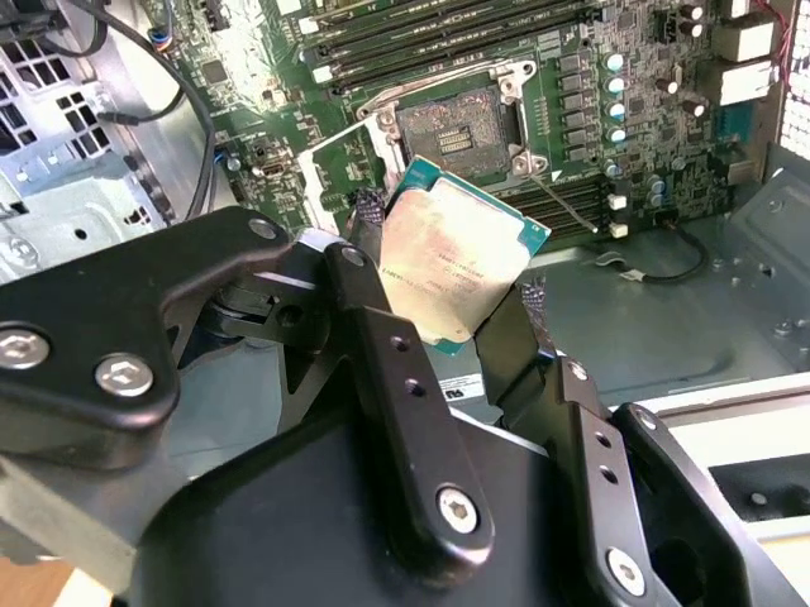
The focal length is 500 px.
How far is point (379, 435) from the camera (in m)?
0.071
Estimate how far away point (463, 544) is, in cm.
5.8
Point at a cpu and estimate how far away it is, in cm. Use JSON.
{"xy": [456, 253], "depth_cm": 13.8}
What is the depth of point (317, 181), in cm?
26.2
